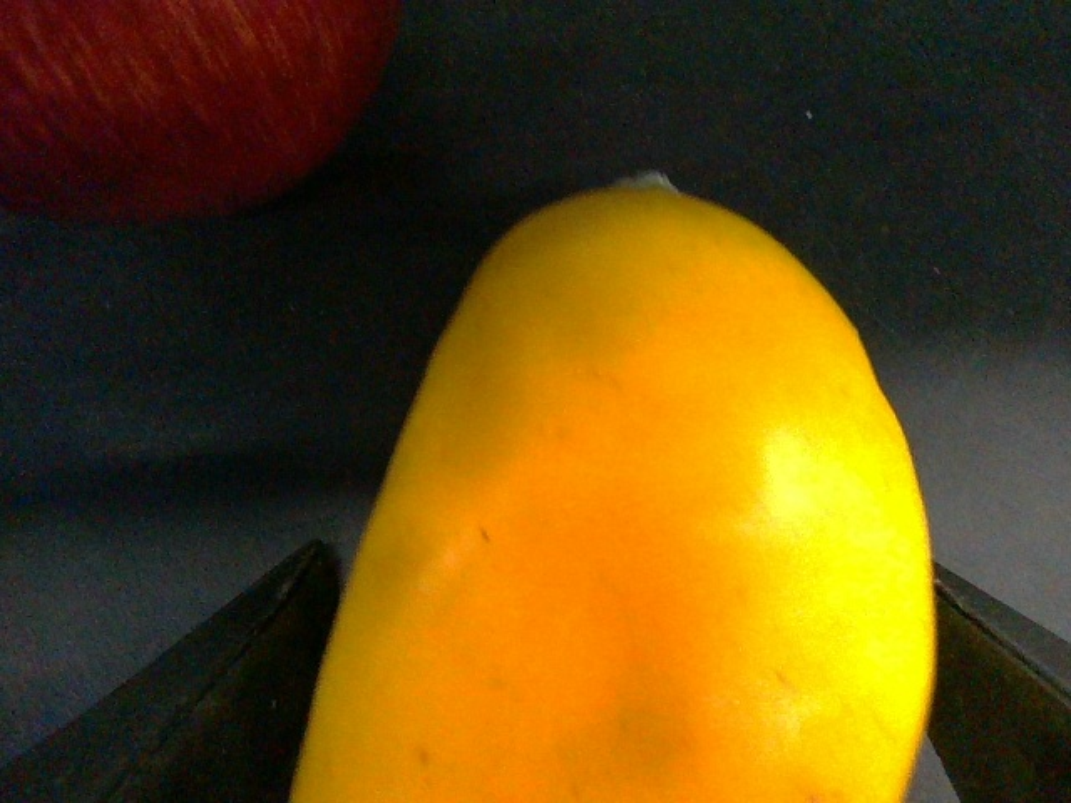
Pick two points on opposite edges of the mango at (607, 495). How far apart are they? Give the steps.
Physical size: about 5.5 cm
Edges: (379, 495), (921, 495)
Size in the image = 921 - 379 = 542 px
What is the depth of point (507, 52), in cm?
12.0
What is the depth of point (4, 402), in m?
0.10
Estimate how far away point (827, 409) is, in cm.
6.3
